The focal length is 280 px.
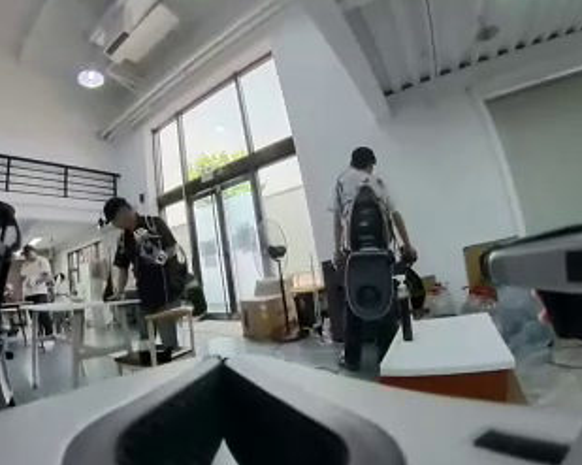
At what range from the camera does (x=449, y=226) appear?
324.2cm

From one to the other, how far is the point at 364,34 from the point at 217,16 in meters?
3.927

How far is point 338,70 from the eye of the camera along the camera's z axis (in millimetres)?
3812

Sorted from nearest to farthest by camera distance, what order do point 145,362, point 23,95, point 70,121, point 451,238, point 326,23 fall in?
point 145,362 → point 326,23 → point 451,238 → point 23,95 → point 70,121

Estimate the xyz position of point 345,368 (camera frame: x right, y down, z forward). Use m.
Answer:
(0.464, 1.076, 2.207)

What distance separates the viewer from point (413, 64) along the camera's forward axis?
2.873m

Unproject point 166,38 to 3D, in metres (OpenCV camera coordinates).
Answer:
(-2.496, -4.256, 4.952)

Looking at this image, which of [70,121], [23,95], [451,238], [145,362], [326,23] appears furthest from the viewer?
[70,121]

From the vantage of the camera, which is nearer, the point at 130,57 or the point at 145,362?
the point at 145,362

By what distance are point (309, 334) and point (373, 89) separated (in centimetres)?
282.4

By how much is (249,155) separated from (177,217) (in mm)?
2203

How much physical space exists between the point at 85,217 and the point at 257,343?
191.24 inches

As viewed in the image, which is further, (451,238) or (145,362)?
(451,238)

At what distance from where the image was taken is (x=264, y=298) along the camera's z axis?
366.0 cm

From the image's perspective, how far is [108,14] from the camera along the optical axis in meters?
3.360

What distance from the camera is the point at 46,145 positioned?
183.41 inches

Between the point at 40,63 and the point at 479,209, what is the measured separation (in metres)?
8.540

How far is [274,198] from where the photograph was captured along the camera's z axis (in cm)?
468.6

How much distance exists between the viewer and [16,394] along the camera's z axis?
4.817 feet

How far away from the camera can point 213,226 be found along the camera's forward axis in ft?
17.277

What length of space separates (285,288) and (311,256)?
78.0 centimetres

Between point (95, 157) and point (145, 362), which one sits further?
point (95, 157)

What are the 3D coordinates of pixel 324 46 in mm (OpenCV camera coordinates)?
(622, -2787, 3883)
